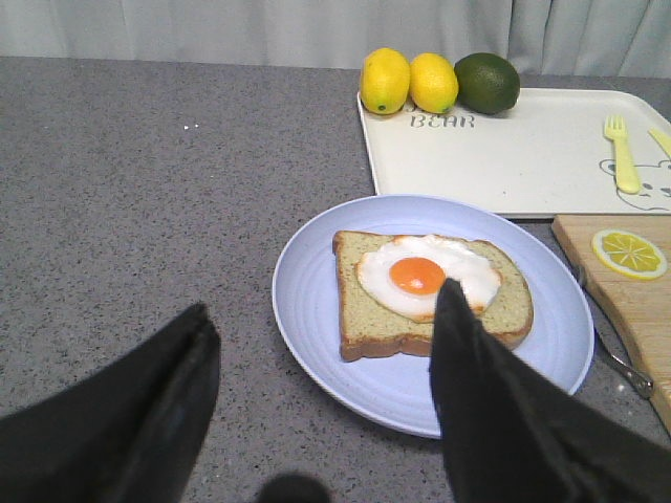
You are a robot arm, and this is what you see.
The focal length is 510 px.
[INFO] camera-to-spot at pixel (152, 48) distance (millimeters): 710
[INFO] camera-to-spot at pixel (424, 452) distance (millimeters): 311
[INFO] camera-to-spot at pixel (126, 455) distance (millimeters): 74
